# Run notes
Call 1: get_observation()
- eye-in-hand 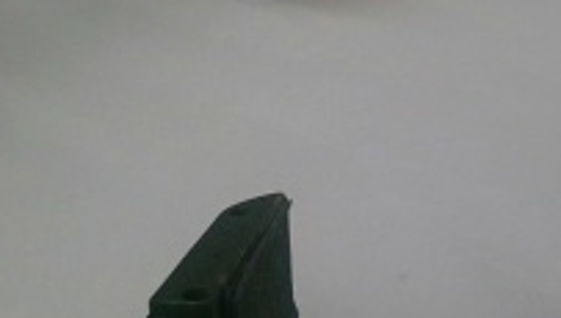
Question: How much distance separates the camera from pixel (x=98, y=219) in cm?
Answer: About 21.2 centimetres.

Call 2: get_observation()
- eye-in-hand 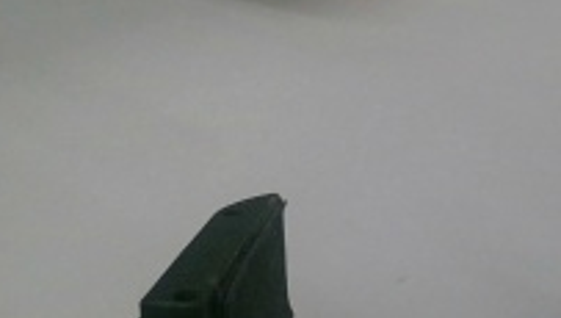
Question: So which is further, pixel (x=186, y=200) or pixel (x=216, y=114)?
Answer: Pixel (x=216, y=114).

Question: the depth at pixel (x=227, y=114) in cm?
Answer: About 25.3 centimetres.

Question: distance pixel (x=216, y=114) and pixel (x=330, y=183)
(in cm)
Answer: About 6.9 centimetres.

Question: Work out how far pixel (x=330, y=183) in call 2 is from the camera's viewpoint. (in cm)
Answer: About 20.6 centimetres.

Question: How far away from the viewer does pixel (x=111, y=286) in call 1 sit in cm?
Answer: About 18.8 centimetres.

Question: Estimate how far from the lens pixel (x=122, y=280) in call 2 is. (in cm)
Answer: About 19.2 centimetres.

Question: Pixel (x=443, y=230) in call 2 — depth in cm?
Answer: About 17.7 centimetres.

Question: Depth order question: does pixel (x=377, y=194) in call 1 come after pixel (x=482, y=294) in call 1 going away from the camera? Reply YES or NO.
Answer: YES.

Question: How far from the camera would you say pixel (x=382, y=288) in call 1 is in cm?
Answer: About 16.5 centimetres.

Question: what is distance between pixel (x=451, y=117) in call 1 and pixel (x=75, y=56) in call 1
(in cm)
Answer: About 18.1 centimetres.

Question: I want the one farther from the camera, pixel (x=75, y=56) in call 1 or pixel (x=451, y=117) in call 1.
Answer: Pixel (x=75, y=56) in call 1.

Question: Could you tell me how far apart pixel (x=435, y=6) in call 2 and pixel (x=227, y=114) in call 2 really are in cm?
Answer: About 11.9 centimetres.

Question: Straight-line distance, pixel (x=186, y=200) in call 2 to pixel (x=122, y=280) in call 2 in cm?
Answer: About 3.7 centimetres.

